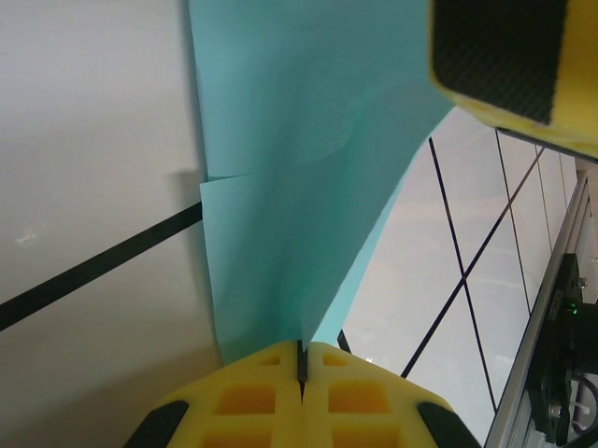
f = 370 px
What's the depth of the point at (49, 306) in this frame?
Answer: It's about 6.6cm away.
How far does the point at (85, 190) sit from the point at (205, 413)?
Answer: Roughly 4.7cm in a straight line.
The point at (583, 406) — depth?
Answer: About 36.8cm from the camera.
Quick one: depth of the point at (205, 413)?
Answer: Around 6.1cm.
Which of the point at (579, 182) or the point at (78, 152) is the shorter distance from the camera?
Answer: The point at (78, 152) is closest.
